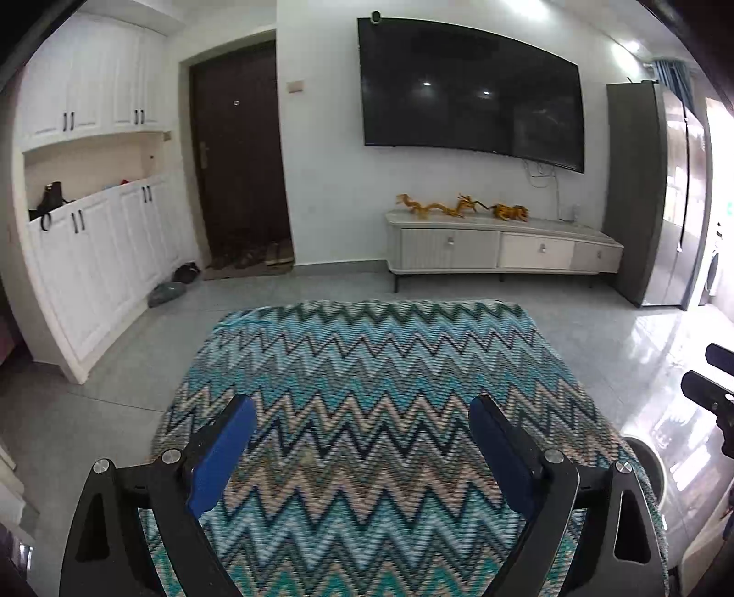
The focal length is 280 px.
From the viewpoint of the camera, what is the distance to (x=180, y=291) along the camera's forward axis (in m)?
1.786

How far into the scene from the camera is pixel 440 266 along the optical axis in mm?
1513

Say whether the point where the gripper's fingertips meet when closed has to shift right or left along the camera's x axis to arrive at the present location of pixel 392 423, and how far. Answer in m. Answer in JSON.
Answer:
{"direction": "right", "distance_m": 0.034}

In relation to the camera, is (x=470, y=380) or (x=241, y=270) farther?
(x=241, y=270)

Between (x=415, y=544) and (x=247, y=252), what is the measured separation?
91.52 inches

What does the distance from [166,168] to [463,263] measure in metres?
2.438

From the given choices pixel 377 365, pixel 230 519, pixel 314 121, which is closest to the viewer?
pixel 230 519

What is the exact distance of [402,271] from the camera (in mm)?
1533

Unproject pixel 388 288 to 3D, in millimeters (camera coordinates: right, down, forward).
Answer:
(151, -186, 1651)

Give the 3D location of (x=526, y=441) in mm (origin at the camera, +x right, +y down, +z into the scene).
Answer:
(52, 39, 73)

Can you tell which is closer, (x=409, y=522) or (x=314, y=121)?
(x=409, y=522)

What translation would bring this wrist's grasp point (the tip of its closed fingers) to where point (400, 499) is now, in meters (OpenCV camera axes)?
(0.036, 0.136, 0.097)

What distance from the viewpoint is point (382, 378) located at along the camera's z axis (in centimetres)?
37.3

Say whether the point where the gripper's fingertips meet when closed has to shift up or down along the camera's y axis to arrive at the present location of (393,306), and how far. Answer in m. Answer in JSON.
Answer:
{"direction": "up", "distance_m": 0.059}

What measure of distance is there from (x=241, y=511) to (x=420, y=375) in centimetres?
27.9

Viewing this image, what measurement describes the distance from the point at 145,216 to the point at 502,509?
7.879ft

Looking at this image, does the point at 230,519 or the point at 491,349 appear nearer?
the point at 230,519

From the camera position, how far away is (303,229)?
66.93 inches

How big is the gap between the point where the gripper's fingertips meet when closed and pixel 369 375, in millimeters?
251

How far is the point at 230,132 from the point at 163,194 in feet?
2.497

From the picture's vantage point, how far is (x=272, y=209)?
218.6 centimetres

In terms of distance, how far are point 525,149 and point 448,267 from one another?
3.173 feet

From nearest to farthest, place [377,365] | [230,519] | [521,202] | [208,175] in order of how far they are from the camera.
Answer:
1. [230,519]
2. [377,365]
3. [521,202]
4. [208,175]

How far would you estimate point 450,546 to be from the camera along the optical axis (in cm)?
18.0

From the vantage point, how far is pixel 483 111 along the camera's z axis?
3.972 feet

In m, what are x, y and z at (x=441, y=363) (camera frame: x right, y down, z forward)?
(0.112, 0.062, 0.390)

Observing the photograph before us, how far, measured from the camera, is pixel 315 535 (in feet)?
0.649
